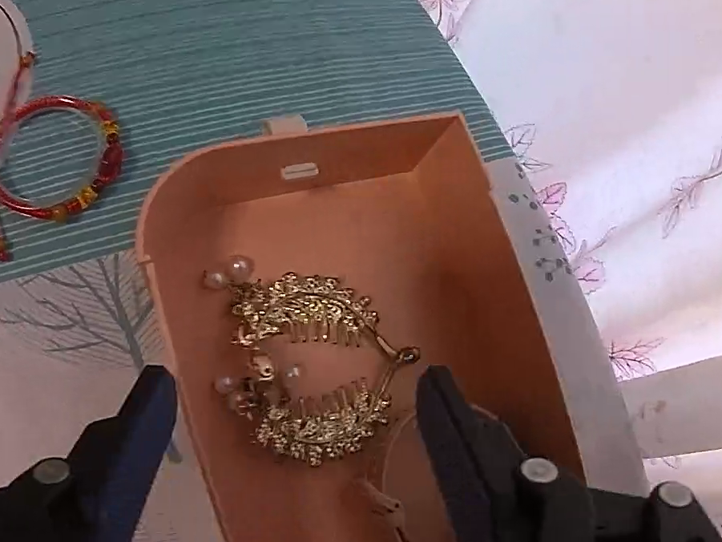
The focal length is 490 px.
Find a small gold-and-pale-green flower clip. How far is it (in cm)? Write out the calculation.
Position in the image: (308, 309)
Endpoints: (218, 271), (373, 434)
Span in pixels = √((373 − 218)² + (434 − 271)²) = 225 px
True span ≈ 8.9 cm
Distance = focal length × true span / span in pixels = 490 × 8.9 / 225 = 19.4 cm
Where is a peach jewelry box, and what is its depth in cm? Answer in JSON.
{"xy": [384, 208], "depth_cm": 22.2}
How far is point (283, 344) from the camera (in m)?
0.188
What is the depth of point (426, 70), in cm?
26.6
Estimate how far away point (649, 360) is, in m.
0.287
